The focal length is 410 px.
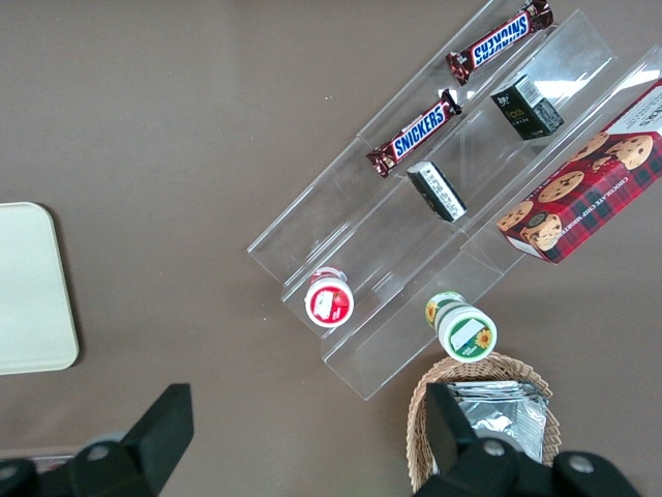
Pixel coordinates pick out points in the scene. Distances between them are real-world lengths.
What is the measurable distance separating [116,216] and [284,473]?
0.473 meters

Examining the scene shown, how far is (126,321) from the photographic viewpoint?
61.8cm

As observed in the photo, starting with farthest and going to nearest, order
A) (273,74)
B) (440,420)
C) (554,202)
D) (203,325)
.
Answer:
(203,325)
(273,74)
(554,202)
(440,420)

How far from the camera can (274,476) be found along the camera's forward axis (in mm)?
660

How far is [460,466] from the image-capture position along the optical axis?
9.6 centimetres

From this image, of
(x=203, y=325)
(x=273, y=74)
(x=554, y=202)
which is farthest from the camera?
(x=203, y=325)

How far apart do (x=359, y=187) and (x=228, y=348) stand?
314 millimetres

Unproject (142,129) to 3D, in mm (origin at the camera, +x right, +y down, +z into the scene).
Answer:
(-271, -160, 572)

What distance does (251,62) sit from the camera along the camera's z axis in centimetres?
56.3

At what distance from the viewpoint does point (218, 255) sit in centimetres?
60.6

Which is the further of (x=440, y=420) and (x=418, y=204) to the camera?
(x=418, y=204)

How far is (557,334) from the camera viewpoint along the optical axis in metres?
0.638

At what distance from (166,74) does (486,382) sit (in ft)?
2.065

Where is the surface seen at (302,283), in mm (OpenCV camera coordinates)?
(-48, 52, 566)

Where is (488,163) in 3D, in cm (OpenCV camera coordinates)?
(21.7, -11.8, 59.0)

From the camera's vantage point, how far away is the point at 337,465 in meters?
0.660

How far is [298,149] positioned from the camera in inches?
23.02

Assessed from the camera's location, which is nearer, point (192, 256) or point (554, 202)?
point (554, 202)

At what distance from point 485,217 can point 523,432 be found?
12.25 inches

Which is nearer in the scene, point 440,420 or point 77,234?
point 440,420

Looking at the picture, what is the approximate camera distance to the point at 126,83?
22.12 inches

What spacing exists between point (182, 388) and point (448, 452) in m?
0.084

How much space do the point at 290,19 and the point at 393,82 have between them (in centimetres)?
16.3
